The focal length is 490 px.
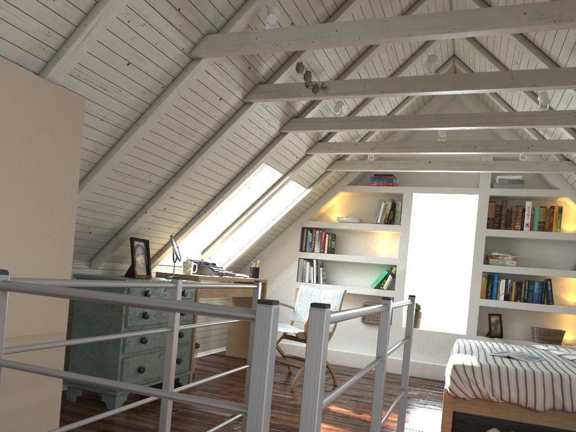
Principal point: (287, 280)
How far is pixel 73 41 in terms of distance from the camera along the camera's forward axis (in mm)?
1894

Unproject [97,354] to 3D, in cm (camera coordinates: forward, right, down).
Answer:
(291, -112, 43)

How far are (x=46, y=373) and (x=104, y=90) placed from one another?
1623mm

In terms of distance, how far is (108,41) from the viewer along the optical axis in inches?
79.9

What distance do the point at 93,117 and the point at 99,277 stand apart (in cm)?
96

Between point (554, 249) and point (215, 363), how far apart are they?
3.33 m

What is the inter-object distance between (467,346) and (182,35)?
2760 mm

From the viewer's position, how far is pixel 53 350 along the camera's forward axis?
2069 mm

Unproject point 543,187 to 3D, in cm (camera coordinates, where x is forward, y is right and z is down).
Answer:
(465, 240, -88)

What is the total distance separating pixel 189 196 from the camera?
3472 mm

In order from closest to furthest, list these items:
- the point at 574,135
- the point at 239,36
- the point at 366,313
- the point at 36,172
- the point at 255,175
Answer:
the point at 366,313 → the point at 36,172 → the point at 239,36 → the point at 574,135 → the point at 255,175

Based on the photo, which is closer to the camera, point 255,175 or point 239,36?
point 239,36

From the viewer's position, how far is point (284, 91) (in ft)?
9.29

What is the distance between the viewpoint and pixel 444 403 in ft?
9.80

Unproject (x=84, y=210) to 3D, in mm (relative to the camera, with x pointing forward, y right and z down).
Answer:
(2853, -1173, -405)

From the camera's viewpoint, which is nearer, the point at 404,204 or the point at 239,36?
the point at 239,36

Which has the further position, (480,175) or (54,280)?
(480,175)

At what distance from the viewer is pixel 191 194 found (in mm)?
3466

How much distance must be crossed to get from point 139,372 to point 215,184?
1416mm

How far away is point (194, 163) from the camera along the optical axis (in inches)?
122

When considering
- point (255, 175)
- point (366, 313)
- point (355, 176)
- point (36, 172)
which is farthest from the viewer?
point (355, 176)

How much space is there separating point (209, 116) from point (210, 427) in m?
1.76

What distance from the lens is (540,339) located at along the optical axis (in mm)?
4441
